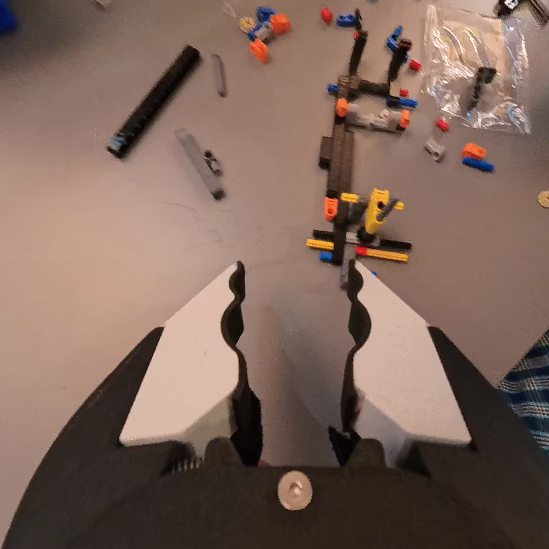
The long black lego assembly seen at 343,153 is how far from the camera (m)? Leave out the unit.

0.211

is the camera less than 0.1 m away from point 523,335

no

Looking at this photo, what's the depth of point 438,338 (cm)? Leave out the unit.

8.1

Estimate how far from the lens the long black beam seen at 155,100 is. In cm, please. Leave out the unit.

21.7

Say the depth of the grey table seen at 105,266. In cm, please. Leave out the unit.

19.4

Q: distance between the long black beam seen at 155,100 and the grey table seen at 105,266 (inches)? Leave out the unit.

4.8

